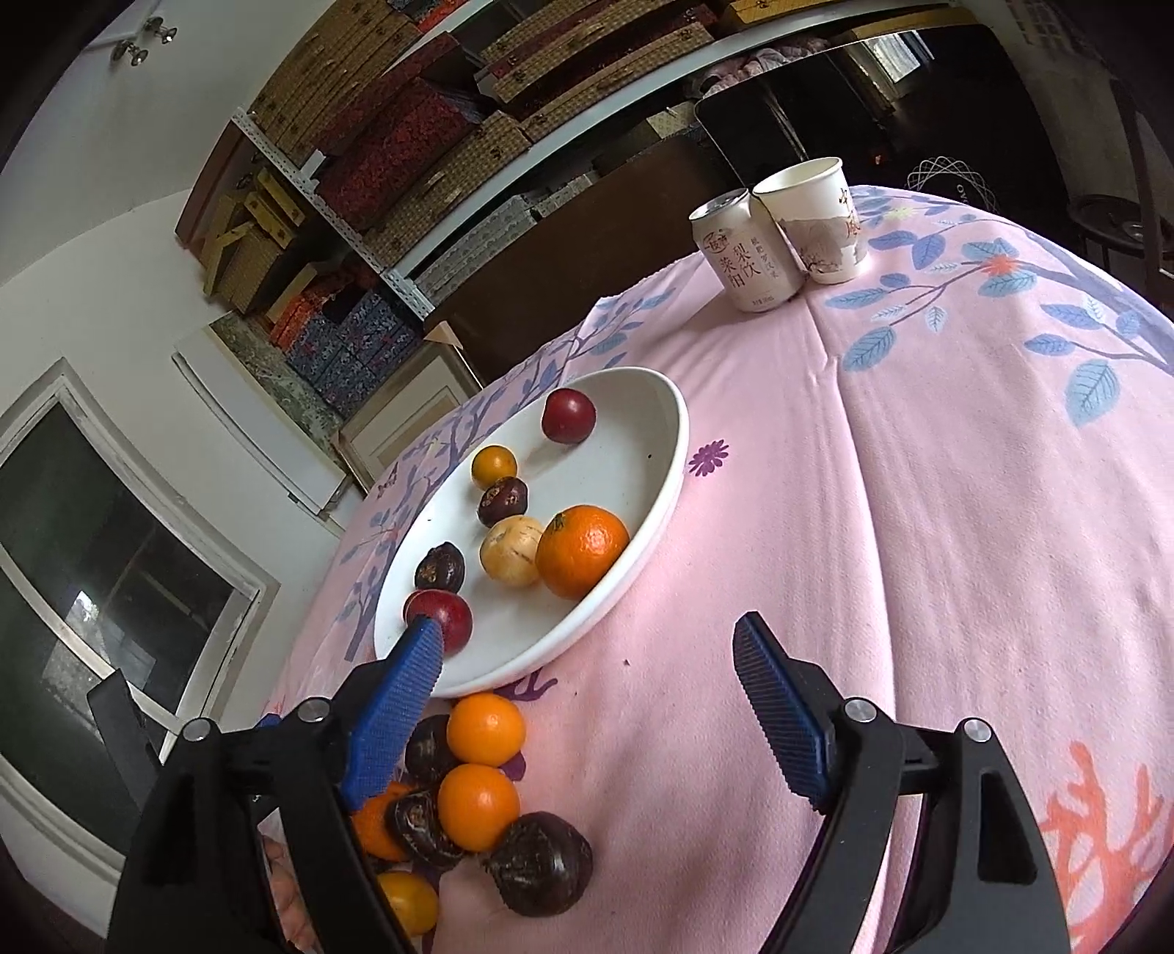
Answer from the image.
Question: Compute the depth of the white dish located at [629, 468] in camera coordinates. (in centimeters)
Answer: 27.6 cm, roughly.

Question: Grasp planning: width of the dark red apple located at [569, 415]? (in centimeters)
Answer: 3.9 cm or so.

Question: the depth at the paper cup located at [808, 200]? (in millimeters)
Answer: Around 224 mm.

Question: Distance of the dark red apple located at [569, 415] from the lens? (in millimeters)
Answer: Estimated at 325 mm.

